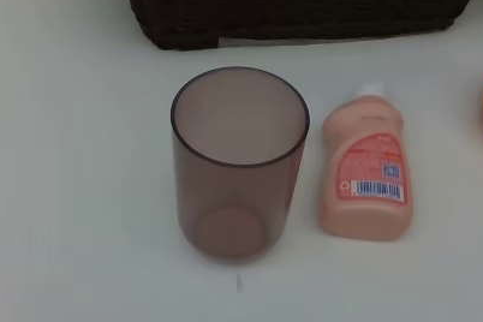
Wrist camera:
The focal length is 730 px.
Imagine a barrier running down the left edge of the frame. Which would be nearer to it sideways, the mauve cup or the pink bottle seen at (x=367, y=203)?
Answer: the mauve cup
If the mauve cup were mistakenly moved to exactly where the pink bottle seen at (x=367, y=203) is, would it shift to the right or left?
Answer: right
